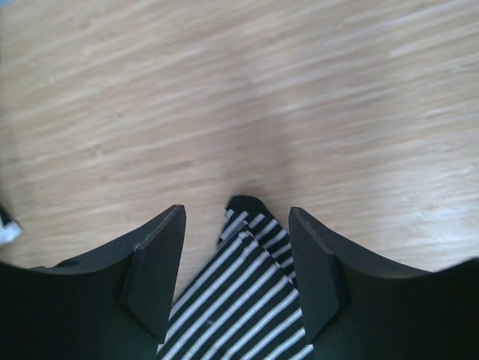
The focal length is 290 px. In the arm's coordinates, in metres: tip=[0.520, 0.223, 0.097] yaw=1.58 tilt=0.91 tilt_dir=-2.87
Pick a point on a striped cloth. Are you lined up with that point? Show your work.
Striped cloth: pixel (238, 310)
Going straight down, the gripper lands at: (266, 203)
Offset right in the picture ≈ -0.021 m
Offset up in the picture ≈ -0.082 m
Picture right, in the arm's axes = (cos(yaw), sin(yaw)) = (cos(1.58), sin(1.58)) = (-0.009, 1.000)
Picture up, in the arm's axes = (-sin(yaw), cos(yaw)) = (-1.000, -0.009)
Move = offset right × picture right + offset up × picture up = -0.021 × (-0.009, 1.000) + (-0.082) × (-1.000, -0.009) = (0.082, -0.020) m
New position = tip + move = (0.520, 0.223) + (0.082, -0.020) = (0.602, 0.203) m
Distance to move = √(0.082² + (-0.020)²) = 0.084 m
Lined up (within 0.02 m)? 0.084 ≥ 0.02, so no
